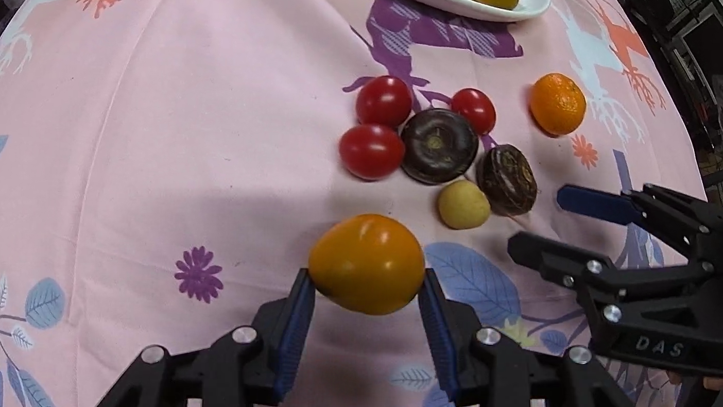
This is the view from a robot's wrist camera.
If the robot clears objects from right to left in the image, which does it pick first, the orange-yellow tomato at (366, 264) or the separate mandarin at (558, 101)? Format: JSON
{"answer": "the separate mandarin"}
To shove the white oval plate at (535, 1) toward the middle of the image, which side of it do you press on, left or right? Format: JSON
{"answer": "right"}
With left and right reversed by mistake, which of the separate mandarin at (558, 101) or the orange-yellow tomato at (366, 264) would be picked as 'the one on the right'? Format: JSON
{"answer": "the orange-yellow tomato"}
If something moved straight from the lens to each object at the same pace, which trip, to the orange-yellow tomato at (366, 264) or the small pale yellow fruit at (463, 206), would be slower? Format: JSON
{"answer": "the small pale yellow fruit"}
